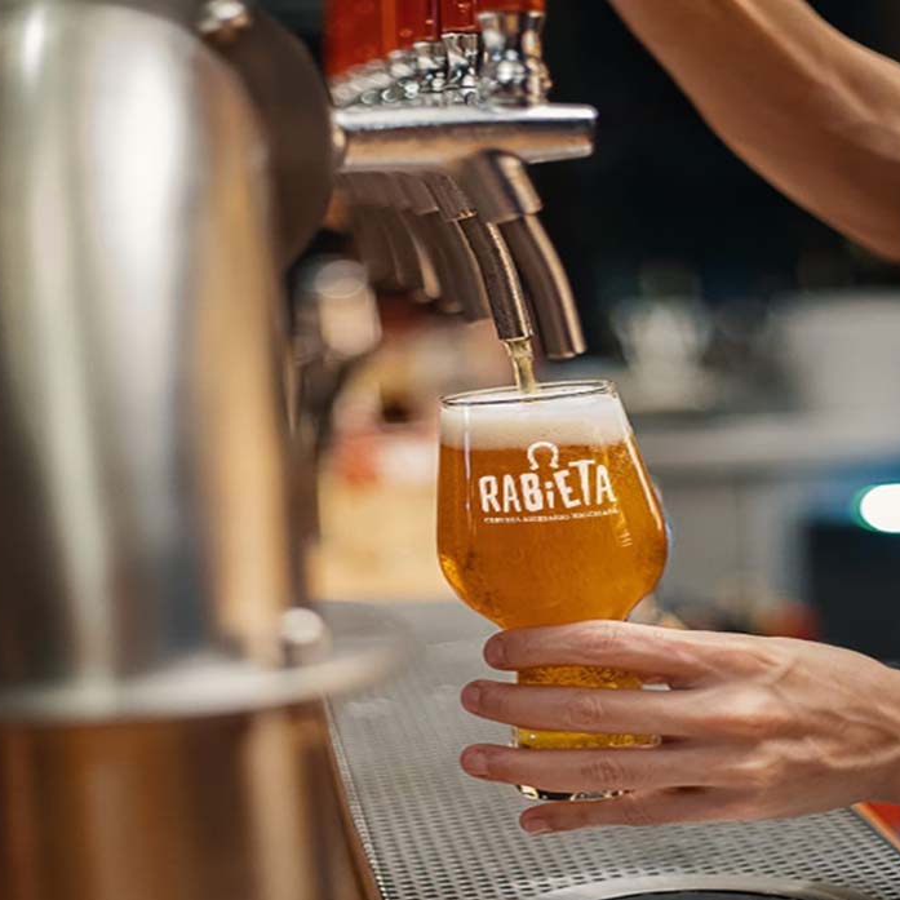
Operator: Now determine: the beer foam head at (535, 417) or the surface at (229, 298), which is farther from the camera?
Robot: the beer foam head at (535, 417)
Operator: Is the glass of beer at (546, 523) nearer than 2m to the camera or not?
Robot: yep
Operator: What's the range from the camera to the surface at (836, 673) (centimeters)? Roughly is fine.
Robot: 99cm
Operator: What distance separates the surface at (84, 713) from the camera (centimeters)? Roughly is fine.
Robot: 65cm
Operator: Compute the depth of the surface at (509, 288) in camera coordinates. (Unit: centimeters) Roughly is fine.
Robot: 91cm
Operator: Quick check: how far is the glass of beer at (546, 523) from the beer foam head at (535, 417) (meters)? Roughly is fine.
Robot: 0.04m
